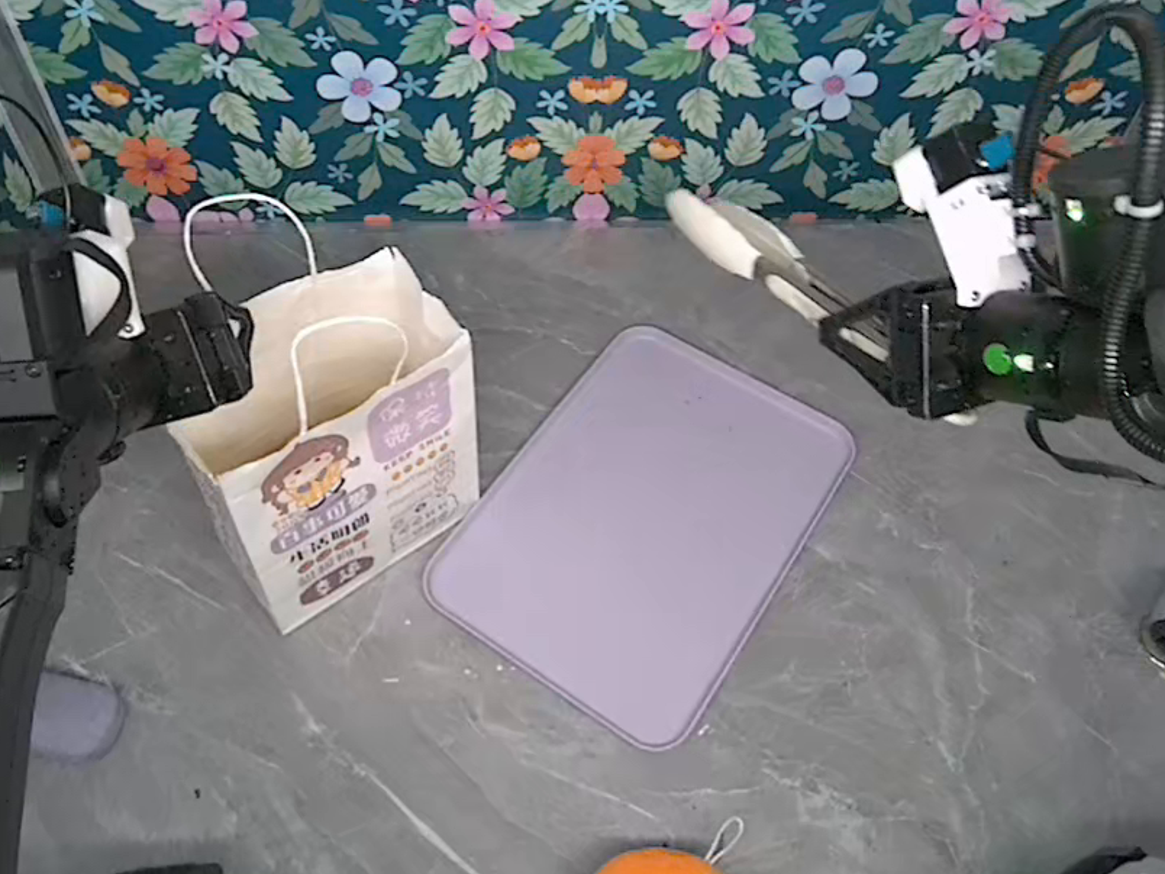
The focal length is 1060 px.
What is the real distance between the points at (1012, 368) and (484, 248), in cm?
76.7
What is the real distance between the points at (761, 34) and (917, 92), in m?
0.199
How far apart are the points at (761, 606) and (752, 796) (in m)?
0.156
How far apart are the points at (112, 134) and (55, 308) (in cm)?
72.3
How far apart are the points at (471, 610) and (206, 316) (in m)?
0.421
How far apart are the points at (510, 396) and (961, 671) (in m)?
0.484
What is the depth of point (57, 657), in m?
0.917
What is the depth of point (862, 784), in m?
0.851
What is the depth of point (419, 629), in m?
0.933
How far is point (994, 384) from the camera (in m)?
0.530
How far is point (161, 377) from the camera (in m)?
0.615
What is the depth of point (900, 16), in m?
1.059
